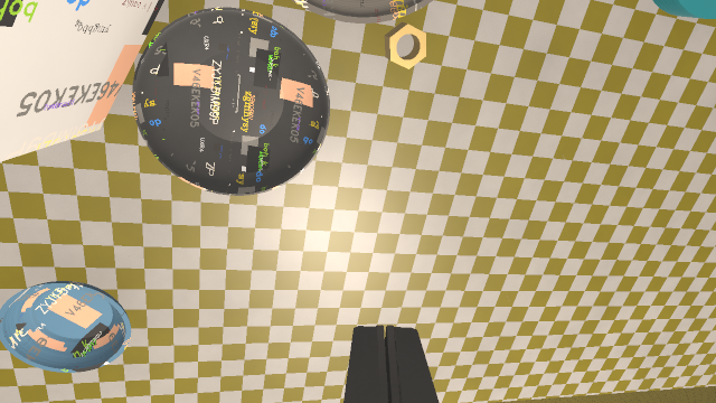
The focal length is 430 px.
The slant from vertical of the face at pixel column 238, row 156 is 57 degrees.
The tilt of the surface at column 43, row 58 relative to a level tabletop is 76 degrees.
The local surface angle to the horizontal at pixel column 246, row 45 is 31 degrees.
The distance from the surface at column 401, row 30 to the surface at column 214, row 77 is 12.8 cm.
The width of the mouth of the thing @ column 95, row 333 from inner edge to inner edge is 8.1 cm.
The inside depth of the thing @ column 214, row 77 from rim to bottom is 3.0 cm.
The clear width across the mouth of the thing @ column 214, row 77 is 11.6 cm.
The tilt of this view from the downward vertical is 30 degrees.
